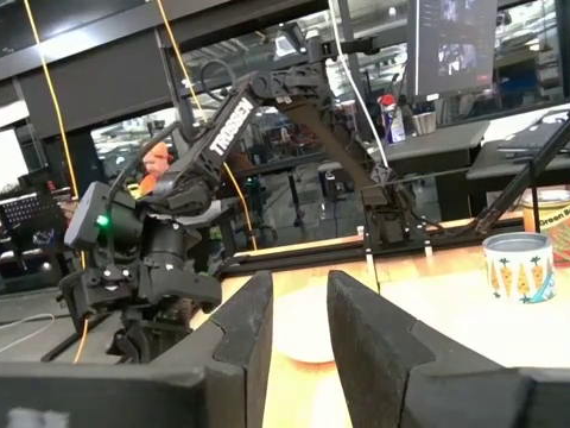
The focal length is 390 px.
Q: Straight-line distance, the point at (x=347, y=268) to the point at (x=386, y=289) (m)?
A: Estimated: 0.22 meters.
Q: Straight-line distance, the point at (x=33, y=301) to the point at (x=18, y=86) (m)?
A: Estimated: 2.08 meters.
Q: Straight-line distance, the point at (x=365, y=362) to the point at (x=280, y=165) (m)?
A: Estimated: 3.47 meters.
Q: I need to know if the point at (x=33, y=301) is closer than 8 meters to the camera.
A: yes
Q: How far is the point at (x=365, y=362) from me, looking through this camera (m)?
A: Looks like 0.08 meters.
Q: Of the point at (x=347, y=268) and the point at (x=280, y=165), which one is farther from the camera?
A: The point at (x=280, y=165) is further.
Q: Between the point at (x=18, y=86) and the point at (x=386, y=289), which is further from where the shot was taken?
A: The point at (x=18, y=86) lies farther out.
